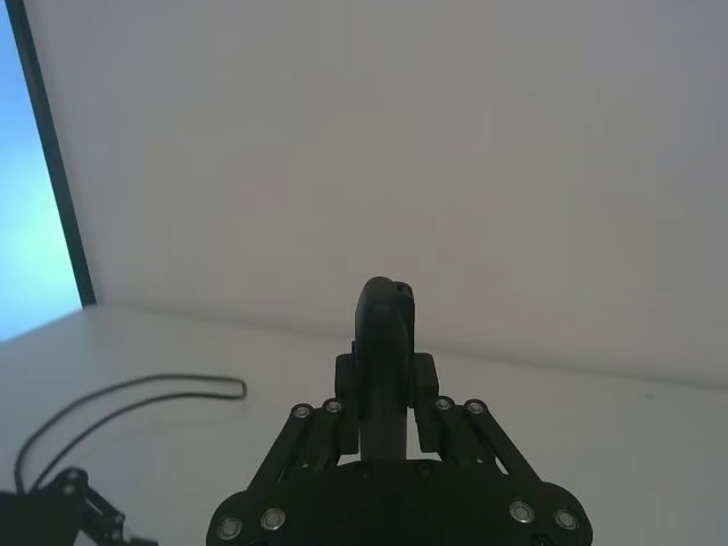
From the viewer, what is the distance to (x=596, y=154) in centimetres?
53.4

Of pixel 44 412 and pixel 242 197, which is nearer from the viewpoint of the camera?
pixel 44 412

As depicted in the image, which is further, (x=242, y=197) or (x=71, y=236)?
(x=71, y=236)

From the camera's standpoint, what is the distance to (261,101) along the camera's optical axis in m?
0.622

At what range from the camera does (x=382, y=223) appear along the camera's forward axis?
643 mm

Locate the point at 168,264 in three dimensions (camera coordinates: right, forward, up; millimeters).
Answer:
(-346, 782, 15)

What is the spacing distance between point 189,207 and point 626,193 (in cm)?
63.2

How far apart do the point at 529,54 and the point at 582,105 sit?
0.086m

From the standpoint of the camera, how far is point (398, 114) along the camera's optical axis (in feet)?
1.895

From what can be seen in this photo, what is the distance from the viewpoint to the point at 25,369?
574 mm

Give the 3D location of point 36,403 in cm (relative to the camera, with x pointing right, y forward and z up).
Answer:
(-38.5, 51.7, -15.2)

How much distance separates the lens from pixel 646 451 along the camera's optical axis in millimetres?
463

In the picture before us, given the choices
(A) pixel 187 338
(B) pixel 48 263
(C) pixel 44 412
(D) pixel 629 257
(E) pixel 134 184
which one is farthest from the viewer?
(B) pixel 48 263

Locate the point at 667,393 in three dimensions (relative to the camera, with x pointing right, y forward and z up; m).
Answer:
(0.372, 0.548, -0.149)

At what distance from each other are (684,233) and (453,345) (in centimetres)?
32.4

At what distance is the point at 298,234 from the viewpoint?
0.688 m

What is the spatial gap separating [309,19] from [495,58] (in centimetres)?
23.7

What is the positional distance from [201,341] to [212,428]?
0.596ft

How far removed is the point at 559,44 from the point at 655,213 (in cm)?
23.4

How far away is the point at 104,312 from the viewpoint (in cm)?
71.2

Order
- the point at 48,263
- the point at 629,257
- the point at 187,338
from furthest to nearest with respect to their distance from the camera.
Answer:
the point at 48,263 → the point at 187,338 → the point at 629,257

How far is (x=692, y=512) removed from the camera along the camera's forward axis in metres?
0.398

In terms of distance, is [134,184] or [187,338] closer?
[187,338]
